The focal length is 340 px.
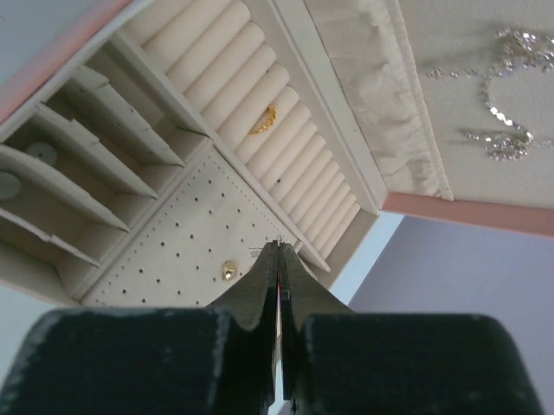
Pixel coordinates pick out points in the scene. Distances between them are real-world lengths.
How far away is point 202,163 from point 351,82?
0.102 meters

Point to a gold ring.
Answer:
(265, 119)

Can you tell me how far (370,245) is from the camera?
0.463 meters

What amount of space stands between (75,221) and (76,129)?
6.0 centimetres

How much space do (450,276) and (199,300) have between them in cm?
42.5

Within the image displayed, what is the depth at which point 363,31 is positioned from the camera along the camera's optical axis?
0.170m

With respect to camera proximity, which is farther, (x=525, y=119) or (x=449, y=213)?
(x=449, y=213)

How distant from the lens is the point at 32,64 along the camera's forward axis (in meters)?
0.125

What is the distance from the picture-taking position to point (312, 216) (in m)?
0.255

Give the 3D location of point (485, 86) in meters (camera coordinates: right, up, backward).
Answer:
(0.103, 0.062, -0.169)

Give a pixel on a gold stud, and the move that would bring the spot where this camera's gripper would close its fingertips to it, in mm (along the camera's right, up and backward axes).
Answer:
[228, 271], offset (-31, -21, -58)

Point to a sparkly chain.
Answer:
[508, 121]

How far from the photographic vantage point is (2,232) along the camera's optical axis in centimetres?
15.4

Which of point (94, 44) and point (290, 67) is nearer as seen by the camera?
point (94, 44)

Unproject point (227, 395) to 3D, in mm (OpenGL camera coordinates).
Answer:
(-6, -21, -38)

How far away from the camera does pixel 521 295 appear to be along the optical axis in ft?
1.448

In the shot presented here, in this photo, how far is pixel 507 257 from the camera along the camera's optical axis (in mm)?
472

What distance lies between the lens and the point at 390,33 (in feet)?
0.543

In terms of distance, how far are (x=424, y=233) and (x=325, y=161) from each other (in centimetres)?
37.2

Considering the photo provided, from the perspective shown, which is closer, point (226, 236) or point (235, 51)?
point (235, 51)
